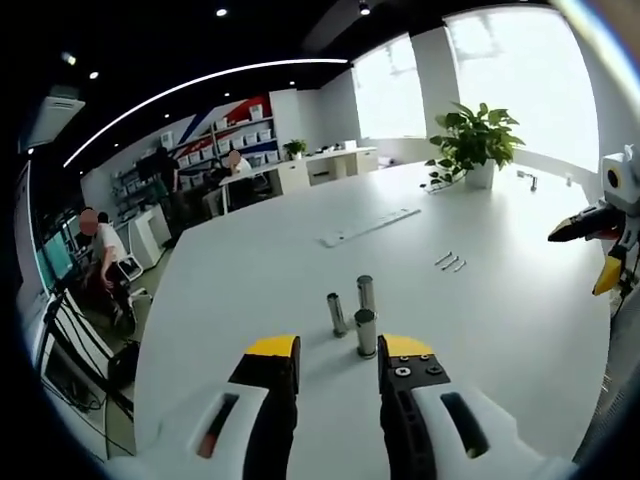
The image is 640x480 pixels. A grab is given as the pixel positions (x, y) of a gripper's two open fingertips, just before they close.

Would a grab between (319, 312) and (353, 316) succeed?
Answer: Yes

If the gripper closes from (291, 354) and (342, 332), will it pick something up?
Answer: No

